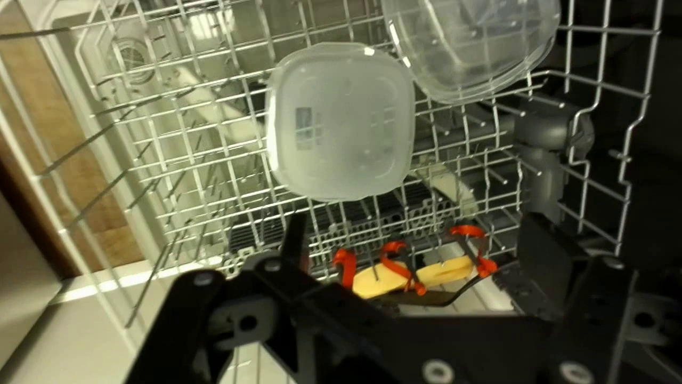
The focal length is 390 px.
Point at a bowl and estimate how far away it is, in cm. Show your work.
Location: (341, 125)
Edge pixels: (340, 42), (340, 201)
Size in pixels = 201 - 42 = 159 px
Physical size ≈ 15.8 cm
Depth = focal length · physical size / size in pixels = 390 · 15.8 / 159 = 38.8 cm
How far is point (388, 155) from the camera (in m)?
0.39
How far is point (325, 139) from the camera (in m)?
0.39
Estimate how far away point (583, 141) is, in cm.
43.4
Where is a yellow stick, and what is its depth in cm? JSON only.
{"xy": [445, 271], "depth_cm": 57.2}
